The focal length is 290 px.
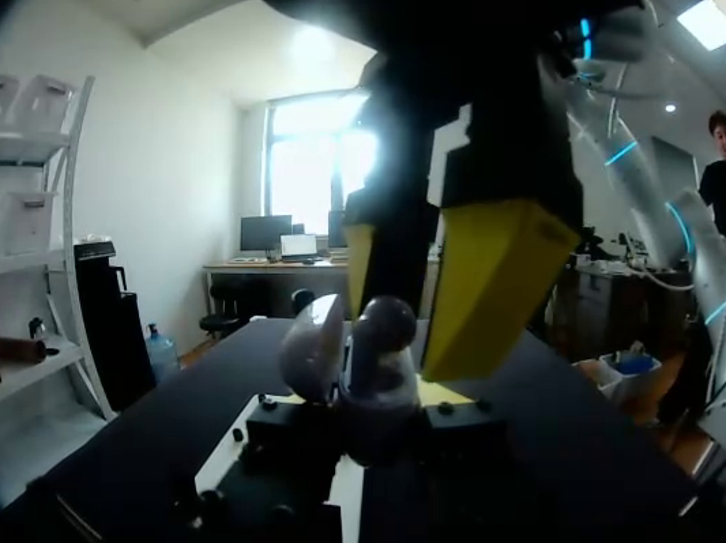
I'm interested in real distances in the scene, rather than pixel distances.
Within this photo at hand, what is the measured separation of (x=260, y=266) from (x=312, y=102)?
78.52 inches

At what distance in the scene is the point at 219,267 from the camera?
7.296ft

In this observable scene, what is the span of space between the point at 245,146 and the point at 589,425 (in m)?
3.563

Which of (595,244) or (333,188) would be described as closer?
(595,244)

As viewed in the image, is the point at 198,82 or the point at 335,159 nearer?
the point at 198,82

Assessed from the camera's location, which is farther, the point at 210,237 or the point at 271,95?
the point at 271,95

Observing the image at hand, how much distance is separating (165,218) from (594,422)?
254.0 cm

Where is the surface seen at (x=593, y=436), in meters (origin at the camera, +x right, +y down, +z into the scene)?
(0.257, 0.189, 0.203)

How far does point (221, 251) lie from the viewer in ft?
8.728

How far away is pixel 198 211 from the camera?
7.468 feet

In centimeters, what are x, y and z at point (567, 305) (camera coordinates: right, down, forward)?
(149.9, 25.6, 171.3)

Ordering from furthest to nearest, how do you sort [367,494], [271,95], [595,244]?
[271,95]
[595,244]
[367,494]

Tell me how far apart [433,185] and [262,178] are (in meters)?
1.872

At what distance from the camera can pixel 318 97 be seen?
279.0 centimetres

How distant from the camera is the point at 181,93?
176.8cm

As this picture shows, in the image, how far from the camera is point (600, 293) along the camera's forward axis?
1295 mm

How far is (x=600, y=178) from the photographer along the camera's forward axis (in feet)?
7.353

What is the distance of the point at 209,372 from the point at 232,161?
9.730 feet

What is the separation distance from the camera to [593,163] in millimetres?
2236

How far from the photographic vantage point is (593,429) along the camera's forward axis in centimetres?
21.5

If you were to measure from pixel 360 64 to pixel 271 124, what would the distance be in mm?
1289

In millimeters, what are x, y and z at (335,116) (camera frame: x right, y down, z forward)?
(-315, -1713, 2833)

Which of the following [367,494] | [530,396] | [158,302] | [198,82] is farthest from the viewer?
[198,82]
